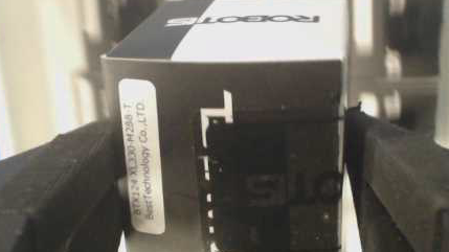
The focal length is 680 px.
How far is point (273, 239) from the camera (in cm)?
12.8
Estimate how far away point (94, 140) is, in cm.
12.5
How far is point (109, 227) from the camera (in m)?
0.133
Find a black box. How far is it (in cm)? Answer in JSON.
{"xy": [224, 86], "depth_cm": 11.8}
